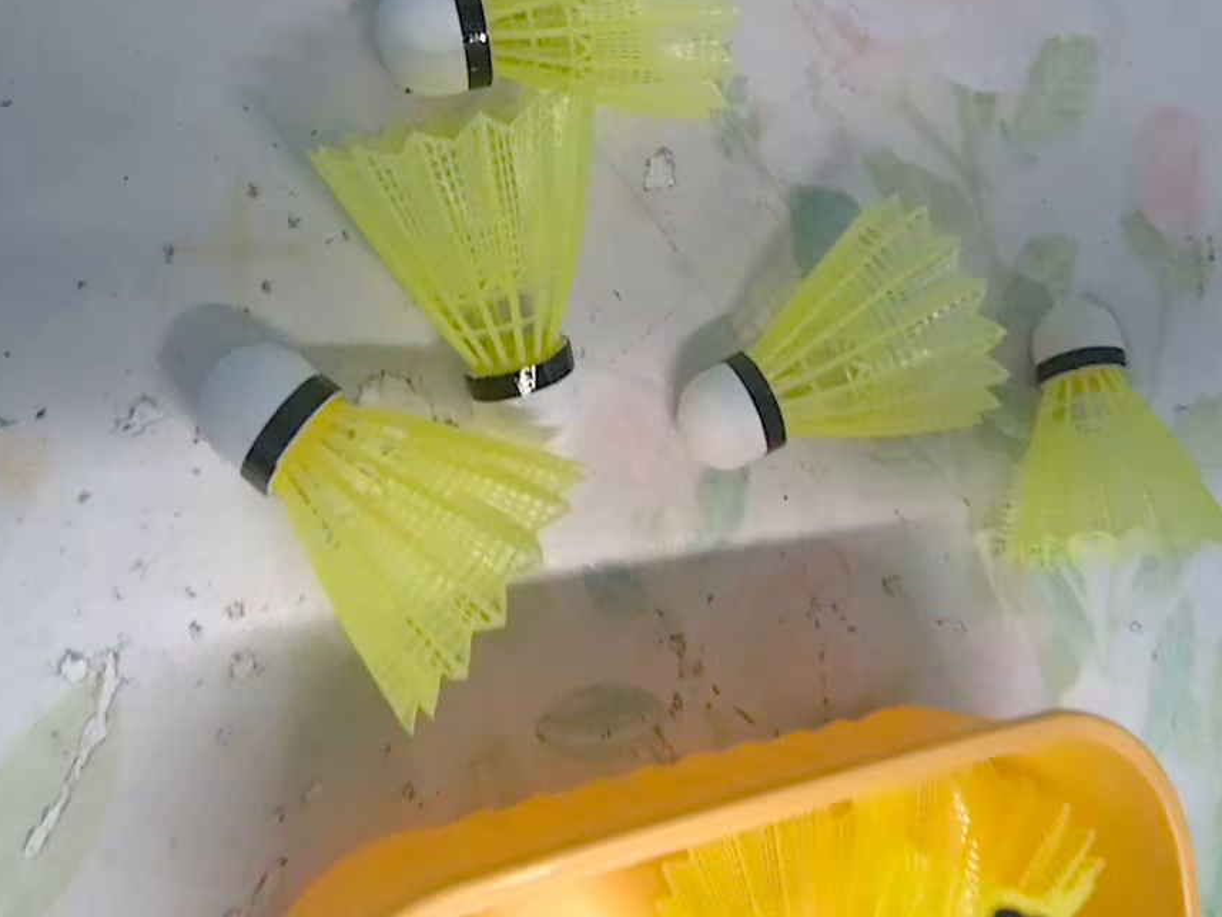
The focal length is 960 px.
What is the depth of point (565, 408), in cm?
25.4
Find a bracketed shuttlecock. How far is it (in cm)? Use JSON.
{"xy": [417, 504], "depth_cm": 19.7}
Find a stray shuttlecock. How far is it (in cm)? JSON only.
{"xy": [1110, 492], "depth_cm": 28.2}
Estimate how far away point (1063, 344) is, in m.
0.30
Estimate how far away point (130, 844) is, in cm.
20.7
